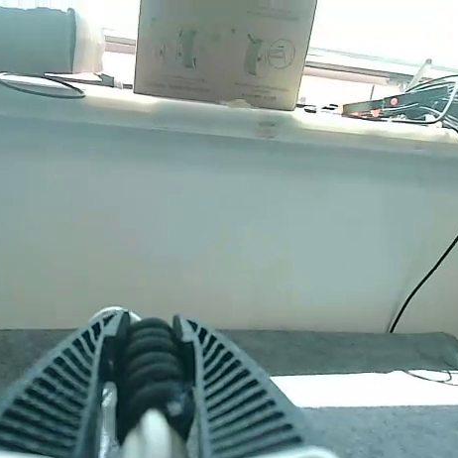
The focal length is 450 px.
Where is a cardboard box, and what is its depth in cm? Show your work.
Pixel: (226, 51)
Edges: (136, 41), (305, 55)
Size in the image = √((305 − 136)² + (55 − 41)²) = 170 px
Actual size ≈ 7.4 cm
Depth = focal length × actual size / size in the image = 450 × 7.4 / 170 = 19.6 cm
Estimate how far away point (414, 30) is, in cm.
42.1
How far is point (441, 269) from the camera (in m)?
0.362
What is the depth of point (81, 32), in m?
0.172
